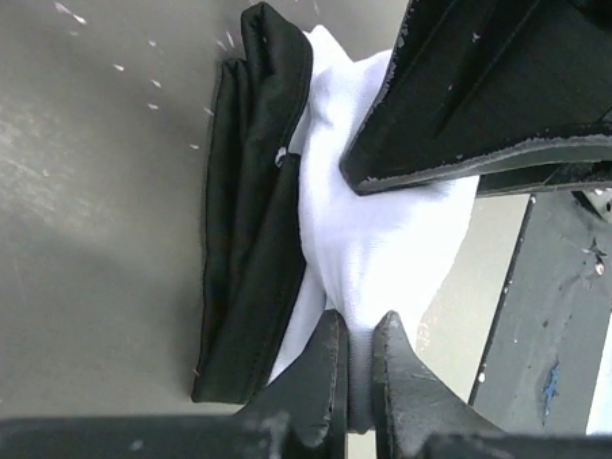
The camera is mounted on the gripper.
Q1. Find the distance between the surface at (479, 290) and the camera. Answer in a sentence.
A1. The depth is 24.9 cm.

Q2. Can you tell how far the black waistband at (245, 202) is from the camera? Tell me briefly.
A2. 16.7 cm.

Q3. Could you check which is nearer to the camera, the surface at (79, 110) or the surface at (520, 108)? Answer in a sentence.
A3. The surface at (520, 108) is closer.

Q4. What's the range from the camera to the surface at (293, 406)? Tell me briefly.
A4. About 8.1 cm.

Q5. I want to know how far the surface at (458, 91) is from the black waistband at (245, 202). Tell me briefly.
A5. About 7.4 cm.

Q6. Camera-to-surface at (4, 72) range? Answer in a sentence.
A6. It's roughly 13.5 cm from the lens.

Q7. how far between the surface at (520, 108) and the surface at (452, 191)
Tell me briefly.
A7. About 3.9 cm, straight-line.

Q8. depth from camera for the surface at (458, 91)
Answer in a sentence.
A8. The camera is 12.5 cm from the surface at (458, 91).

